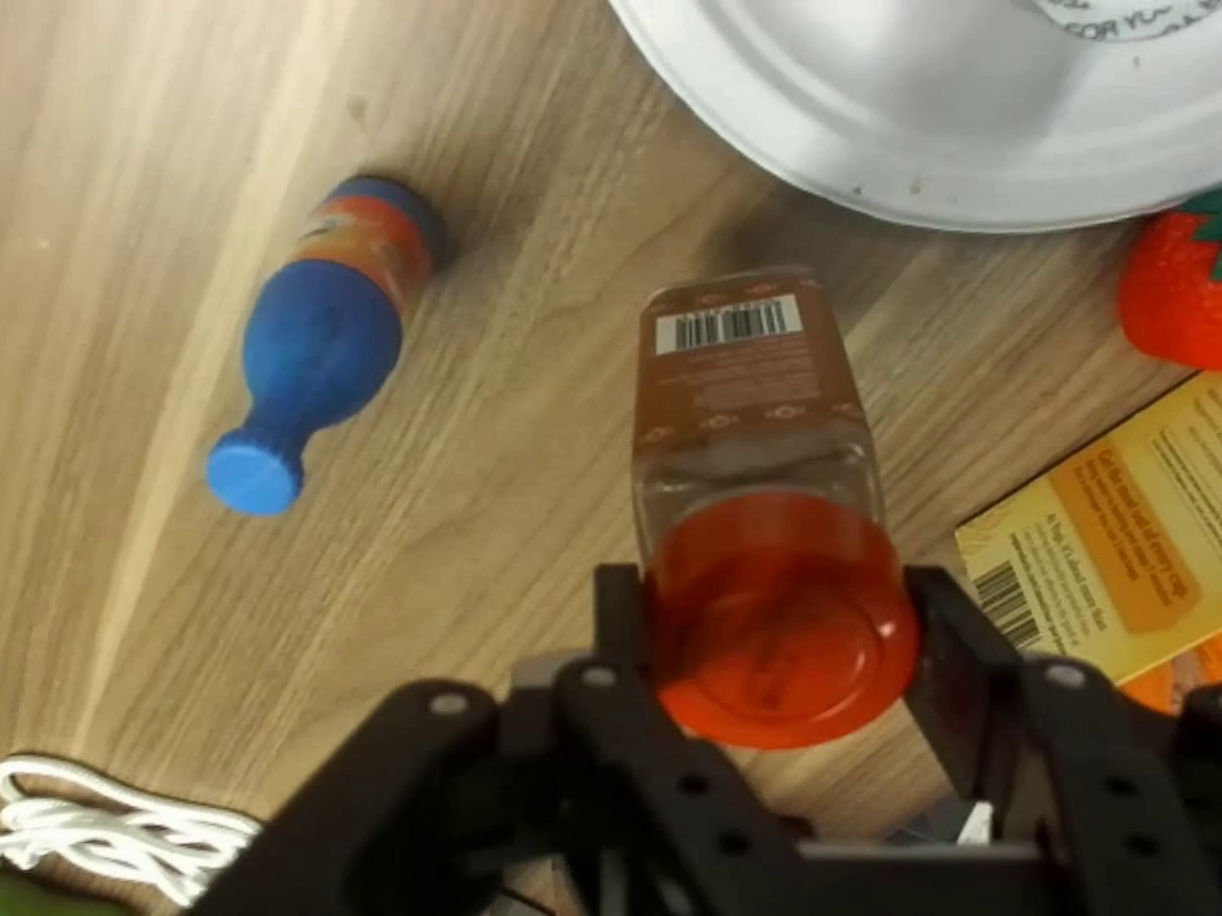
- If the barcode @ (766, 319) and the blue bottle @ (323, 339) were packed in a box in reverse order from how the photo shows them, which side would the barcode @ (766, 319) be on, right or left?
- left
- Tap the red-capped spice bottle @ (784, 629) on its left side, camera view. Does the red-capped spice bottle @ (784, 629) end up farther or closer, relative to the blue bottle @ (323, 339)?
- farther
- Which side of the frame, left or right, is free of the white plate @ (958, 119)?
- left
